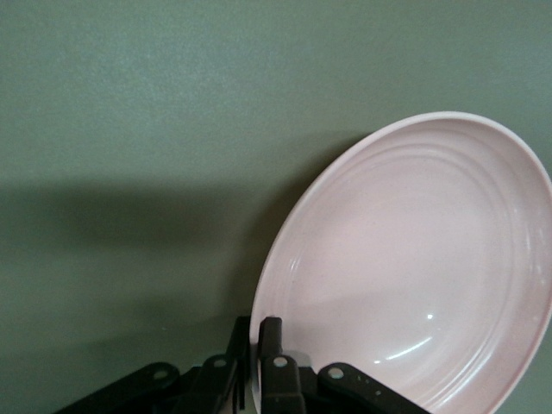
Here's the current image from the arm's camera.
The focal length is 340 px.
**Question:** Which object has the greater depth, the spot at pixel (x=312, y=329) or the spot at pixel (x=498, y=379)?
**Answer:** the spot at pixel (x=498, y=379)

**Question:** between the pink plate at (x=414, y=267) and the spot at pixel (x=84, y=184) which is further from camera
**Answer:** the pink plate at (x=414, y=267)

**Question:** What's the camera's distance to the spot at pixel (x=219, y=297)?
**Answer:** 15.7 cm

**Question:** Which of the spot at pixel (x=349, y=123) and the spot at pixel (x=89, y=295) is the camera farther from?
**Answer:** the spot at pixel (x=349, y=123)

**Question:** What's the distance to the spot at pixel (x=291, y=187) from the camera position?
**Answer:** 15.9 cm

**Question:** Straight-line distance, the pink plate at (x=414, y=267) to the spot at pixel (x=312, y=329)?
**Answer:** 6.4 cm

**Question:** Distance of the spot at pixel (x=291, y=187) relative to the spot at pixel (x=89, y=295)?
**Answer:** 10.0 cm

